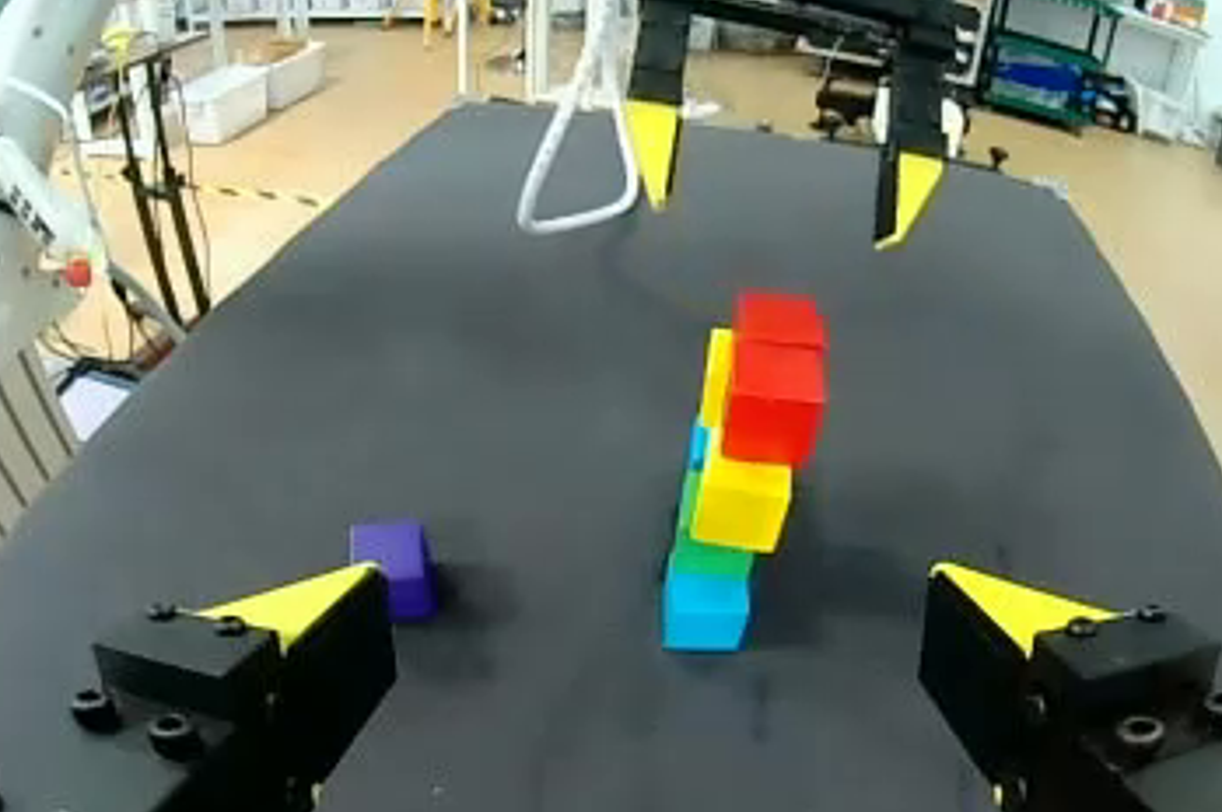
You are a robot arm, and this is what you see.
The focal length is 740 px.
- If the two objects switched spots, which would shift right in the camera's view, the purple cube at <376, 544> or the red cube at <775, 404>?
- the purple cube
- Suppose the yellow cube at <744, 502> is to be moved into the purple cube at <376, 544>'s column of the photo. Is the needed shift toward the left?
- yes
- If you crop this photo a little at a time from the top edge, which of the purple cube at <376, 544> or the red cube at <775, 404> gets cut off first?
- the red cube
- If the photo is trimmed a little at a time from the bottom, which of the purple cube at <376, 544> or the red cube at <775, 404> gets cut off first?
- the purple cube
